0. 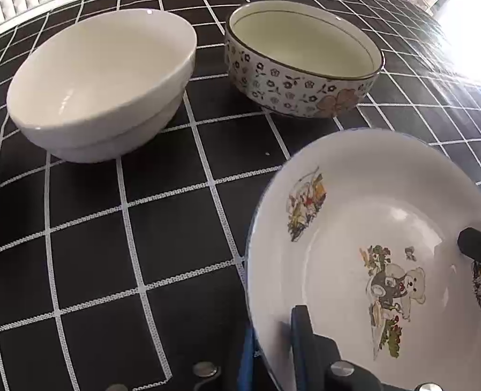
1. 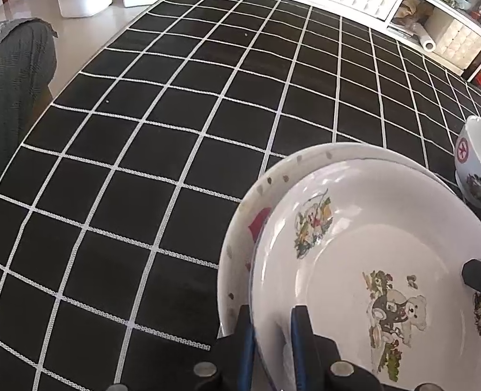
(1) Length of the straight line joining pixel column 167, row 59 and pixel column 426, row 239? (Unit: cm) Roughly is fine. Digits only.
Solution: 27
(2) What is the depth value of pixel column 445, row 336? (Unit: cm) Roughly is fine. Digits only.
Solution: 13
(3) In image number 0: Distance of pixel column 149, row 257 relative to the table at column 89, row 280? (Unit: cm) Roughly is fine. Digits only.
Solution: 4
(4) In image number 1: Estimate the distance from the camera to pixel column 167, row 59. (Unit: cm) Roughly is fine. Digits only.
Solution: 26
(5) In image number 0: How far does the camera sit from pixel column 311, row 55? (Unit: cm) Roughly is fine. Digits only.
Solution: 20
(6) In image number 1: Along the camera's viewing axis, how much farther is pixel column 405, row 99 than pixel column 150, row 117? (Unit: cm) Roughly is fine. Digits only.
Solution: 8
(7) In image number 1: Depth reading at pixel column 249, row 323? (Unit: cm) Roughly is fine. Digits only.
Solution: 10
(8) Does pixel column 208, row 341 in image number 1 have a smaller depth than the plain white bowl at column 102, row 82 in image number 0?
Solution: yes
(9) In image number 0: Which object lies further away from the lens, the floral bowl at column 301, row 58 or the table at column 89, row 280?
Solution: floral bowl
